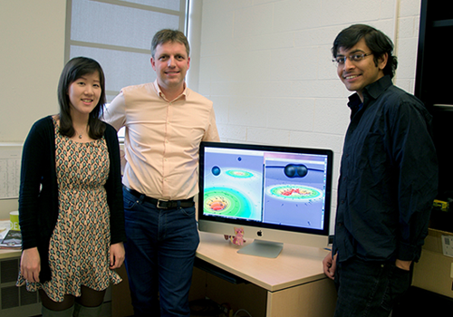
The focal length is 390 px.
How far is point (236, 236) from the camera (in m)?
1.88
